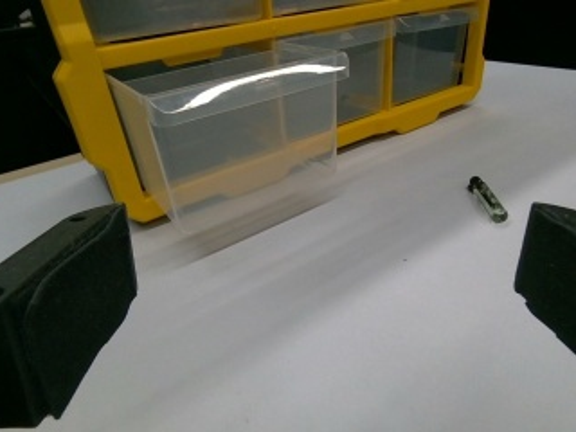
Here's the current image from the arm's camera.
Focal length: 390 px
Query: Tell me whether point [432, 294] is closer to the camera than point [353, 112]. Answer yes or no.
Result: Yes
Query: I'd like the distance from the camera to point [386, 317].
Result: ~18.6 centimetres
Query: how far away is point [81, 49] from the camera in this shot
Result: ~21.4 centimetres
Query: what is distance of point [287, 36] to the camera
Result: ~28.5 centimetres
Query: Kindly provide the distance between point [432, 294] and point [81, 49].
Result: ~22.7 centimetres
